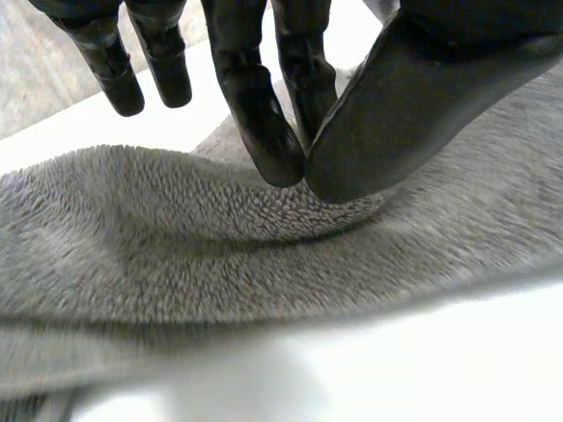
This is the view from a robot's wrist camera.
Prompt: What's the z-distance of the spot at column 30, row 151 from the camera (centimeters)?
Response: 47.3 cm

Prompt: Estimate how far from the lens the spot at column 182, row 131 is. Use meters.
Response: 0.409 m

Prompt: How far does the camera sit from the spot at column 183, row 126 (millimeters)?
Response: 416 mm

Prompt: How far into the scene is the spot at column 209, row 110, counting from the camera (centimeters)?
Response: 43.5 cm

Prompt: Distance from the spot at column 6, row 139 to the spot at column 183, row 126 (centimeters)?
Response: 29.6 cm

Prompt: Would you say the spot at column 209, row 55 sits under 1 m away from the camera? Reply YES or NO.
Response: YES

